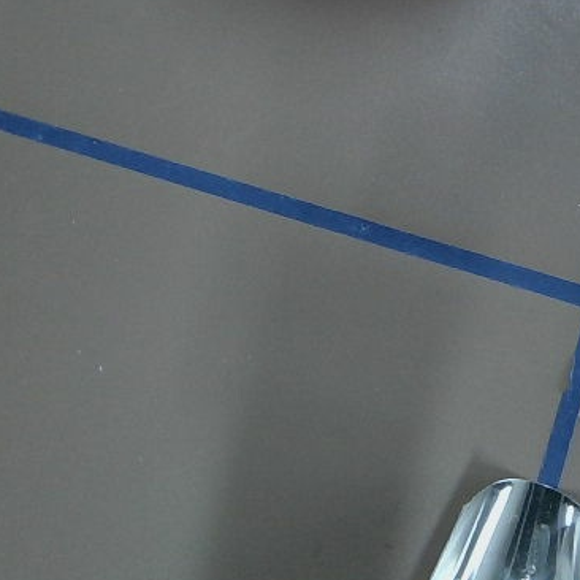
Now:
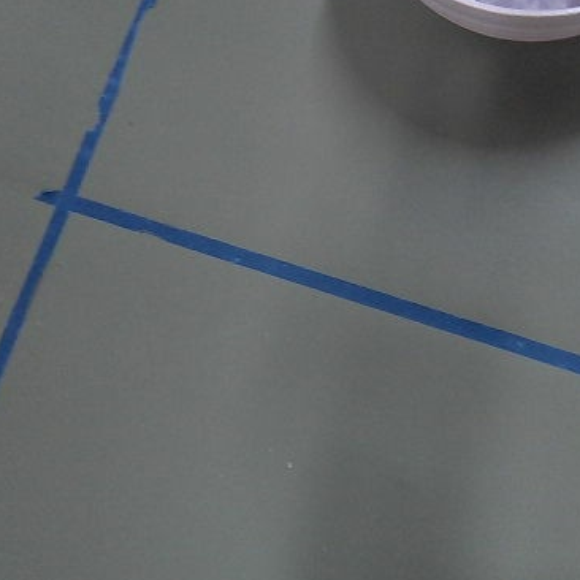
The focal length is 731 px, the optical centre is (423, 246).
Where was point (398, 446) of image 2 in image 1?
[227, 343]
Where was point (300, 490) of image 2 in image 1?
[117, 393]
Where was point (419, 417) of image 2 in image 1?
[250, 311]
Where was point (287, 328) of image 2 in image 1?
[100, 213]
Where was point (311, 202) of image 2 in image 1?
[126, 66]
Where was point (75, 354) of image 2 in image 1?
out of view
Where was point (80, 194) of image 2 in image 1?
out of view
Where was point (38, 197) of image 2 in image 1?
out of view
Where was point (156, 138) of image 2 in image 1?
out of view
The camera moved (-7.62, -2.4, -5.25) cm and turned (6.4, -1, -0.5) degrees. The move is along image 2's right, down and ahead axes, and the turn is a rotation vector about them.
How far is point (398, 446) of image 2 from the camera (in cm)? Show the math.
Same point in image 1: (227, 343)
Lens distortion: small
Corrected for the turn = (227, 343) rotated by (-6.4, 1, 0.5) degrees = (235, 425)
Shift in x = 235 − 398 = -163 px
Pixels from centre = 235 − 423 = -188 px
Depth = (focal length × move right − pixels from centre × move ahead) / shift = (731 × (-7.62) − (-188) × (-5.25)) / (-163) = (-5570.22 − 987) / (-163) = -6557.22 / (-163) = 40.2 cm
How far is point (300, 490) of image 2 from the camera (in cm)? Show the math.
Same point in image 1: (117, 393)
Lens distortion: small
Corrected for the turn = (117, 393) rotated by (-6.4, 1, 0.5) degrees = (122, 476)
Shift in x = 122 − 300 = -178 px
Pixels from centre = 122 − 423 = -301 px
Depth = (focal length × move right − pixels from centre × move ahead) / shift = (731 × (-7.62) − (-301) × (-5.25)) / (-178) = (-5570.22 − 1580.25) / (-178) = -7150.47 / (-178) = 40.2 cm
